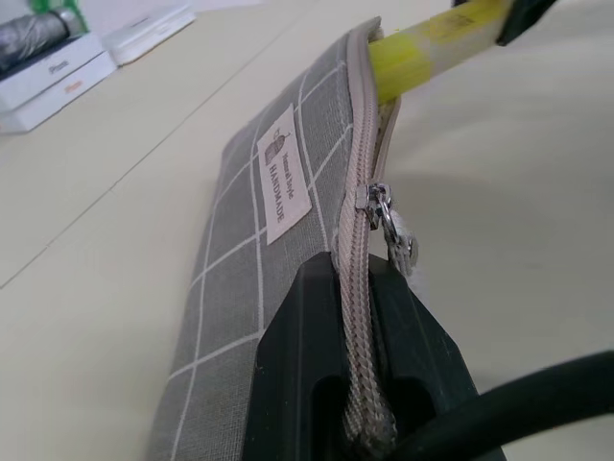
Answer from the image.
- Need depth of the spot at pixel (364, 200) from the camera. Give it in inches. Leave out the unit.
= 3.4
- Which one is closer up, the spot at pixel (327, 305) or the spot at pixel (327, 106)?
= spot at pixel (327, 305)
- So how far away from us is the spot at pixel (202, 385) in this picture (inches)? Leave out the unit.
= 5.1
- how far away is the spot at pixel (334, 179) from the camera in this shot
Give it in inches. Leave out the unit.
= 4.4
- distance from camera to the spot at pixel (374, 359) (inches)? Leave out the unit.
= 2.5
